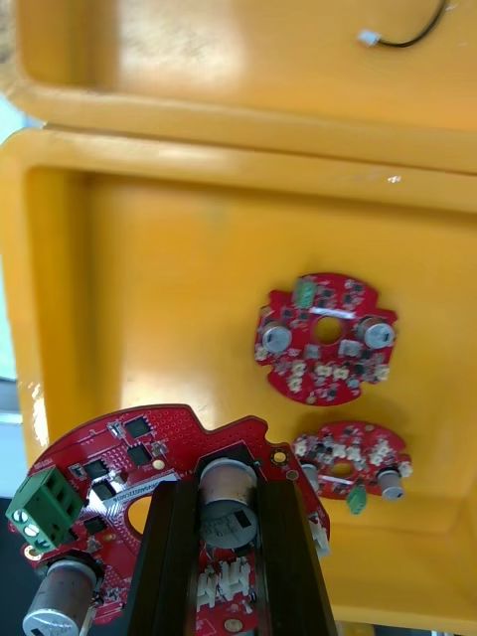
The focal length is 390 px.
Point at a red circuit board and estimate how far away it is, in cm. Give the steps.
Location: (307, 370)
Edge pixels: (257, 326), (391, 352)
Apparent size = sqrt((391 - 257)**2 + (352 - 326)**2) = 136 px
Physical size ~ 9.0 cm
Distance = focal length * physical size / apparent size = 390 * 9.0 / 136 = 25.8 cm
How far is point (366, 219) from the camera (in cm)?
23.4
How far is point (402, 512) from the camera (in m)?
0.324
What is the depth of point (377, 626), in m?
0.315
